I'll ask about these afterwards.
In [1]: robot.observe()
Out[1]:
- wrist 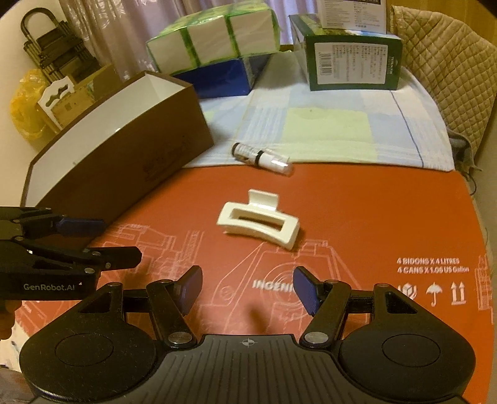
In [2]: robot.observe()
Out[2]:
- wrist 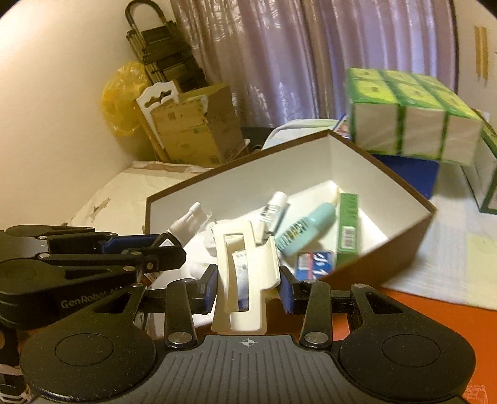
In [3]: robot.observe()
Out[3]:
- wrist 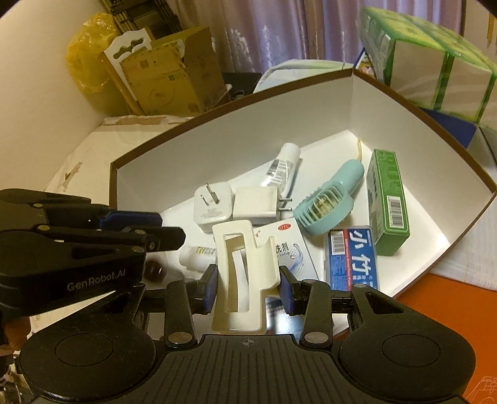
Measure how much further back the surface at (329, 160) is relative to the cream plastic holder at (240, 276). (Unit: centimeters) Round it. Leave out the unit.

17

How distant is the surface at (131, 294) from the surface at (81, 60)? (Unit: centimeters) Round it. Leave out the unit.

137

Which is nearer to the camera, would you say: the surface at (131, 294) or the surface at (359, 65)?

surface at (131, 294)

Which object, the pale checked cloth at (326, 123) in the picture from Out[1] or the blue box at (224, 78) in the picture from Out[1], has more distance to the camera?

blue box

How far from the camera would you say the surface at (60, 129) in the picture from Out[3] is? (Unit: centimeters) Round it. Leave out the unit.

97

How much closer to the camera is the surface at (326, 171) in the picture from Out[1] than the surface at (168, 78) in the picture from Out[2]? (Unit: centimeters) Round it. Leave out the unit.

113

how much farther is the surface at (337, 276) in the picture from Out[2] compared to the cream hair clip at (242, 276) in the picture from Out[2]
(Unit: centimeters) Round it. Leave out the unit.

6

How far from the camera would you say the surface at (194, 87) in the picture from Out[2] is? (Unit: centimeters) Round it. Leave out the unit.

162

